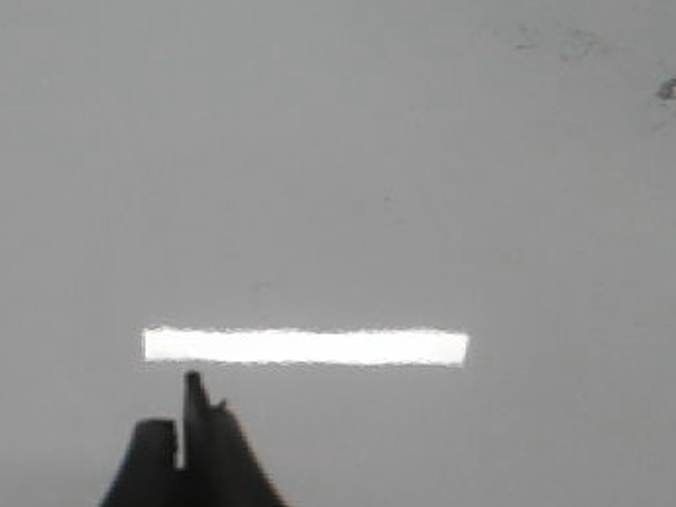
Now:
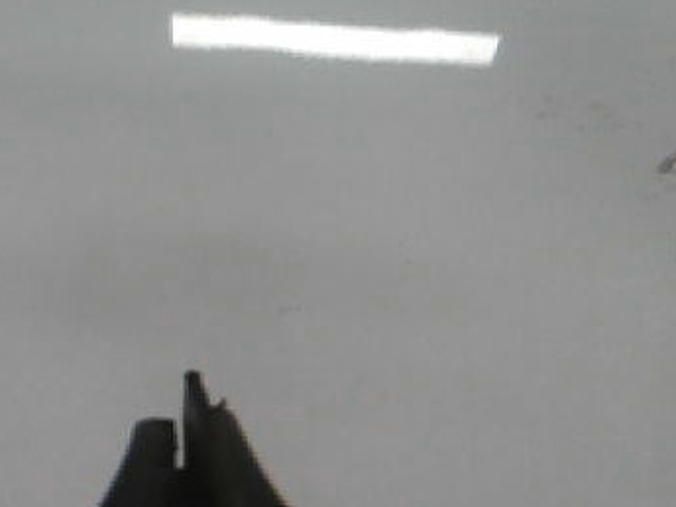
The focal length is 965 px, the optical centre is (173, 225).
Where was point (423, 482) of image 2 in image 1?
[458, 497]
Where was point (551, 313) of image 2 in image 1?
[574, 267]
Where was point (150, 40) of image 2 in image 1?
[100, 1]
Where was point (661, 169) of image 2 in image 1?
[661, 96]
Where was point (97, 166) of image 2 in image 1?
[46, 136]
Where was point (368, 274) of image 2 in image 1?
[358, 237]
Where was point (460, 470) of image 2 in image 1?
[502, 477]
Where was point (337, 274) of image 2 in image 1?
[323, 239]
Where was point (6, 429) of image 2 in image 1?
out of view
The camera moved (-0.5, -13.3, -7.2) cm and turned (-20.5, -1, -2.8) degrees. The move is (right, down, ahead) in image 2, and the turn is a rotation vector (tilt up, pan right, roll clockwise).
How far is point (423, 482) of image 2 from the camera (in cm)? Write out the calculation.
Match in image 1: (458, 497)
Lens distortion: small
With the camera's turn undone = (458, 497) rotated by (20.5, 1, 2.8) degrees = (461, 159)
Parallax in y = 159 − 482 = -323 px
Pixels from centre = 159 − 225 = -66 px
Depth = (focal length × move down − pixels from centre × move ahead) / parallax = (965 × (-13.3) − (-66) × (-7.2)) / (-323) = (-12834.5 − 475.2) / (-323) = -13309.7 / (-323) = 41.2 cm
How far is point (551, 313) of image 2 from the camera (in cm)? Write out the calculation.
Match in image 1: (574, 267)
Lens distortion: small
With the camera's turn undone = (574, 267) rotated by (20.5, 1, 2.8) degrees = (620, -68)
Parallax in y = -68 − 313 = -381 px
Pixels from centre = -68 − 225 = -293 px
Depth = (focal length × move down − pixels from centre × move ahead) / parallax = (965 × (-13.3) − (-293) × (-7.2)) / (-381) = (-12834.5 − 2109.6) / (-381) = -14944.1 / (-381) = 39.2 cm
